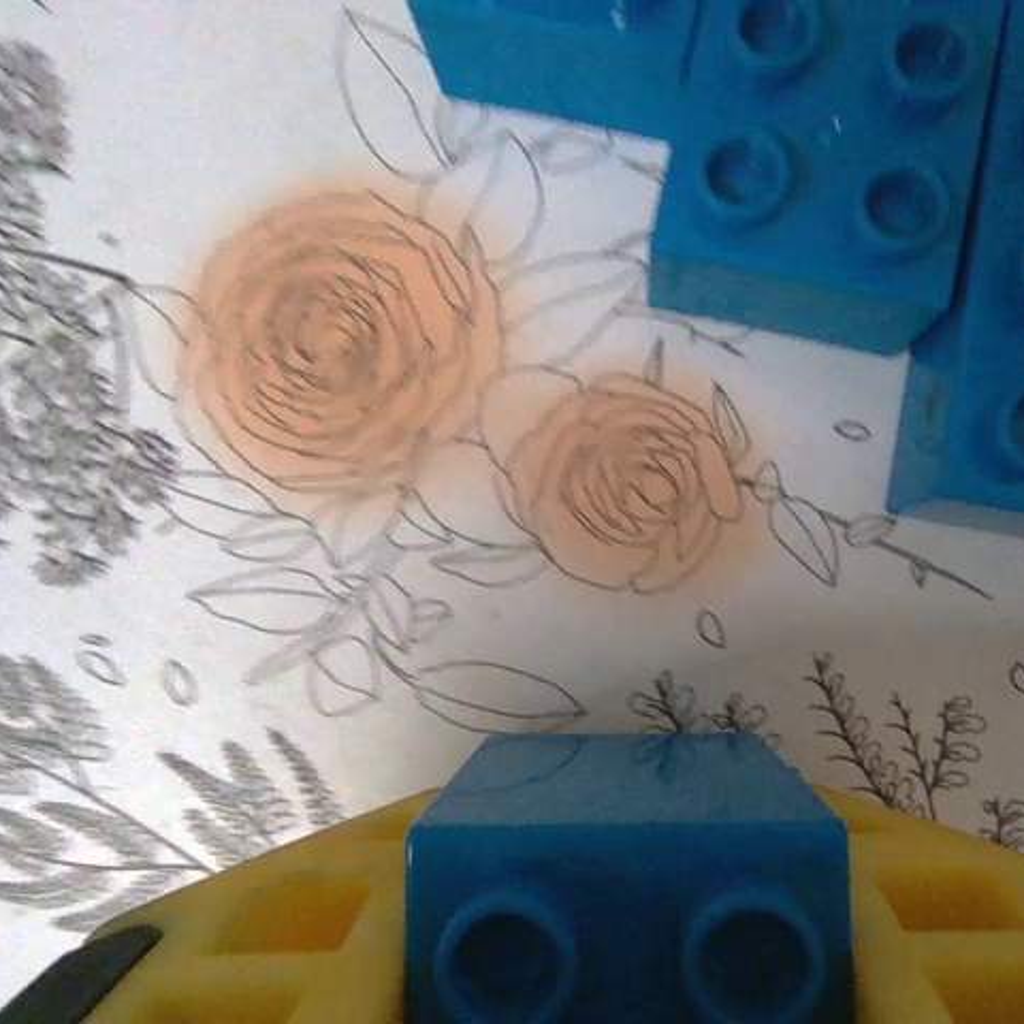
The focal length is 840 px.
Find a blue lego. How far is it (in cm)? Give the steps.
Pixel: (828, 139)
Endpoints: (678, 129), (972, 182)
Span in the image = √((972 - 678)² + (182 - 129)²) = 299 px
True span ≈ 3.1 cm
Distance = focal length × true span / span in the image = 840 × 3.1 / 299 = 8.7 cm
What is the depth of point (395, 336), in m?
0.105
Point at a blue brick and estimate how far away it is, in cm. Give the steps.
Pixel: (643, 880)
Endpoints: (408, 879), (848, 879)
Span in the image = 848 - 408 = 440 px
True span ≈ 3.4 cm
Distance = focal length × true span / span in the image = 840 × 3.4 / 440 = 6.5 cm
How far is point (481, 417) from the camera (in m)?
0.104
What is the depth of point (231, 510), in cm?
10.4
